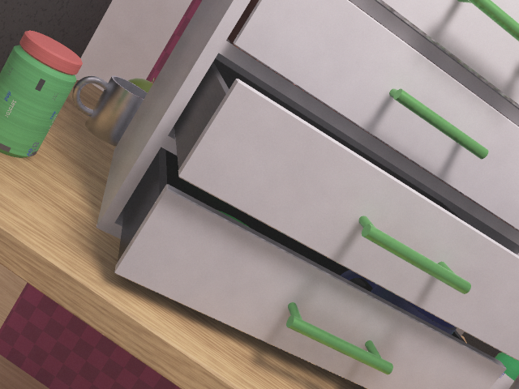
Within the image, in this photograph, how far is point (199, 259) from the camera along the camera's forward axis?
0.471 meters

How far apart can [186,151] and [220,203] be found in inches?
10.84

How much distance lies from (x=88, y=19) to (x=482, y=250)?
751 mm

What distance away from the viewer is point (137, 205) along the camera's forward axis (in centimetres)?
53.5

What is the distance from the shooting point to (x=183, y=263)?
18.51 inches

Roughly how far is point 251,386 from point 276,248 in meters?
0.113

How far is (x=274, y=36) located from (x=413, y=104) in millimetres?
135

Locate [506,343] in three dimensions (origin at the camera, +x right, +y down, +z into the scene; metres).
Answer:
(0.235, 0.142, 0.545)

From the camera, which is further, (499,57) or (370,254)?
(499,57)

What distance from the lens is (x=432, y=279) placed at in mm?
504

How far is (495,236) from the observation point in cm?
68.2

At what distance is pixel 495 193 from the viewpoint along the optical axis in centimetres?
59.2

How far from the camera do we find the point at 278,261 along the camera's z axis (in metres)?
0.484

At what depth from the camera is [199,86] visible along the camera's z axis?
55.6 centimetres

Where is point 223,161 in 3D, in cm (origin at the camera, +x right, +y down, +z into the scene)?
(-2.7, -2.5, 43.2)

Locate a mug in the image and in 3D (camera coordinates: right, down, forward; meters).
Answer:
(109,107), at (-0.201, -0.117, 0.770)

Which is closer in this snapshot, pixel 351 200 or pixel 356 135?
pixel 351 200

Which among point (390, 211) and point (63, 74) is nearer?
point (390, 211)
